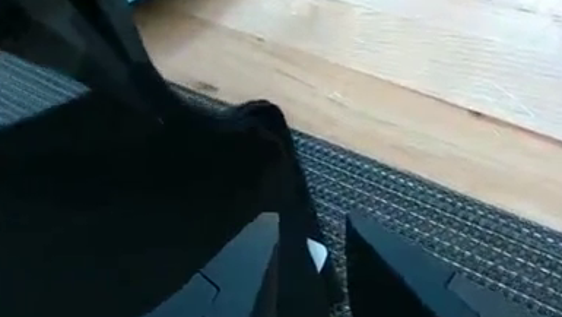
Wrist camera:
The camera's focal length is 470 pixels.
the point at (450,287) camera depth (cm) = 7.0
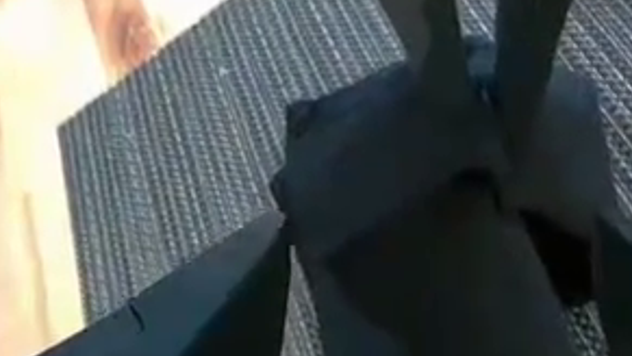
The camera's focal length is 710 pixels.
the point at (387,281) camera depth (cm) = 16.6
